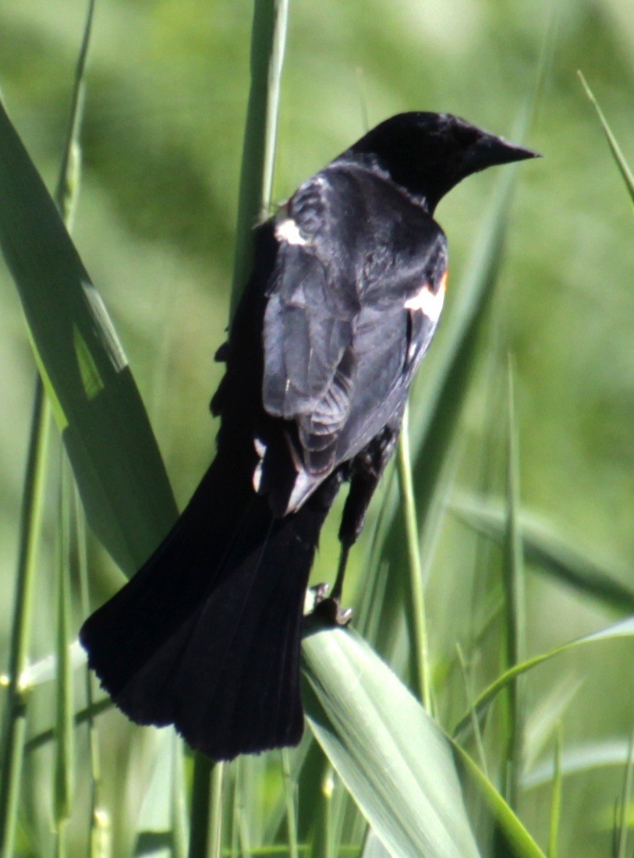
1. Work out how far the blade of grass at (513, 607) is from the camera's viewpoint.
approx. 498 mm
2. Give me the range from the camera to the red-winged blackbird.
approx. 505 mm
